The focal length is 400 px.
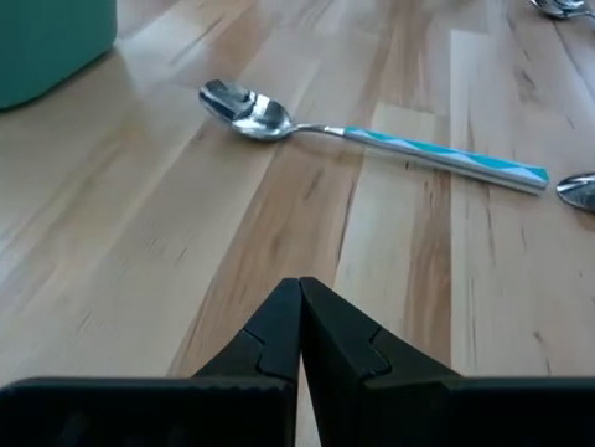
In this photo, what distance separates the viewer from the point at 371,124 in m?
0.233

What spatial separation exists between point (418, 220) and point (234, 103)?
0.356ft

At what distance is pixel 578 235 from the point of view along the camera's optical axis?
18.9cm

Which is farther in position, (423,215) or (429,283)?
(423,215)

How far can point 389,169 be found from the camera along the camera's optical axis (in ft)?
0.678

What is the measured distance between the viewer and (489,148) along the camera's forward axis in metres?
0.229

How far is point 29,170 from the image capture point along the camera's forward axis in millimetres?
177

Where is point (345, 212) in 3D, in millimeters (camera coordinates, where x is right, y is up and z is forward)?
(21, 5, 182)

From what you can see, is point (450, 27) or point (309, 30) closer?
point (309, 30)

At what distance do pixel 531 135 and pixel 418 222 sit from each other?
0.370ft

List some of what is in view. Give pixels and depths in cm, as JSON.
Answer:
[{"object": "teal handle", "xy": [363, 135], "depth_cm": 21.0}]

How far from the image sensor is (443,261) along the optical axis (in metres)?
0.169

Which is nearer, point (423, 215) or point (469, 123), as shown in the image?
point (423, 215)

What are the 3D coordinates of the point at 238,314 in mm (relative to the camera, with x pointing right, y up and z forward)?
(-21, -32, 140)

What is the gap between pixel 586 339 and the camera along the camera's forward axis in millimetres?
151

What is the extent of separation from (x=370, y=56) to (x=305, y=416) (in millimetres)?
254

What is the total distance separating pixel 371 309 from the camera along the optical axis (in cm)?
14.9

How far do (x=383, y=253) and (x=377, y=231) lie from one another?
0.012 m
